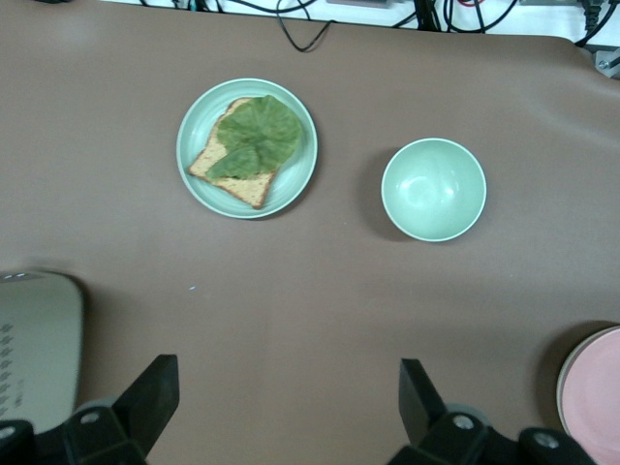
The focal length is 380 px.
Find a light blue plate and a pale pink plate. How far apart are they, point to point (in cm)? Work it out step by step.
Light blue plate: pixel (294, 176), depth ≈ 53.7 cm
Pale pink plate: pixel (588, 383), depth ≈ 50.2 cm
Difference in the image plane ≈ 48.9 cm
Depth difference = 53.7 − 50.2 = 3.5 cm
Distance = √(difference in the image plane² + depth difference²) = √(48.9² + 3.5²) = 49.0 cm
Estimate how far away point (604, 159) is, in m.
0.529
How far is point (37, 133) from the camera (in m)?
0.566
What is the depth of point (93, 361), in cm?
55.5
